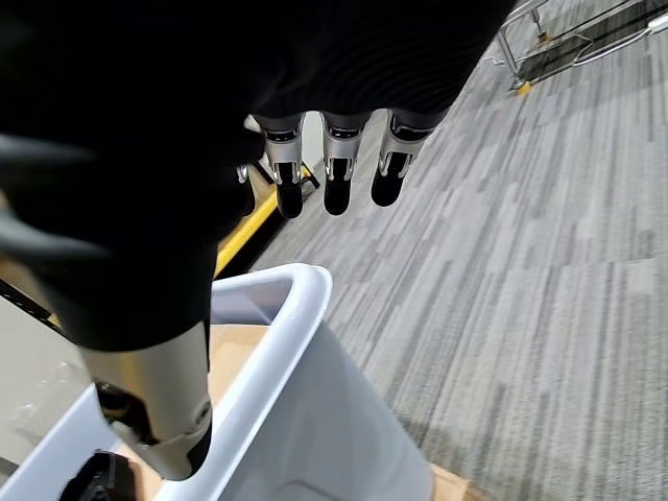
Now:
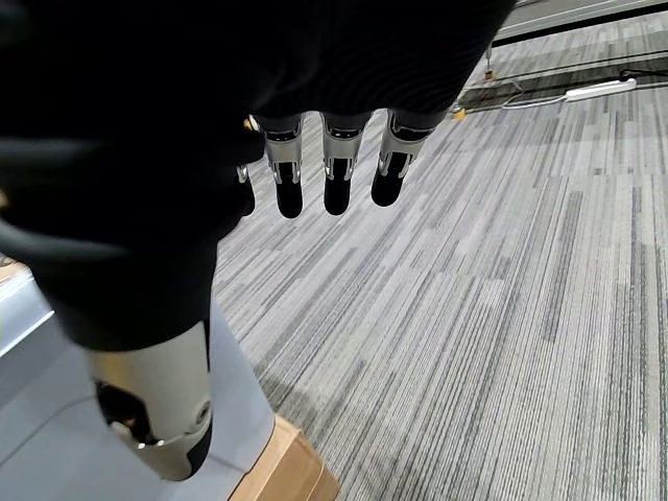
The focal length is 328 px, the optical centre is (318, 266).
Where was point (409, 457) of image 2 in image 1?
[596, 491]
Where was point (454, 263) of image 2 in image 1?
[579, 252]
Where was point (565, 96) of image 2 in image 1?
[648, 29]
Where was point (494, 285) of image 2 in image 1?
[642, 267]
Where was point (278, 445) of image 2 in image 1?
[447, 498]
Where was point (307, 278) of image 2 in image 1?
[407, 302]
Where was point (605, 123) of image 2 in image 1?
out of view
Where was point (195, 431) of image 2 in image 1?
on the gripper
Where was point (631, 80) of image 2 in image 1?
out of view
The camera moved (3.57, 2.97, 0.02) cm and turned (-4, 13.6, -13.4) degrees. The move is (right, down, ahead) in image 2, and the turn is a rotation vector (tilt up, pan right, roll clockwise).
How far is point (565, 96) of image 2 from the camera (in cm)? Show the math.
Same point in image 1: (648, 29)
Lens distortion: too large to triangulate
Depth ≈ 121.0 cm
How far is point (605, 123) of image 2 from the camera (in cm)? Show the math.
Same point in image 1: out of view, so can't triangulate
Depth ≈ 100.3 cm
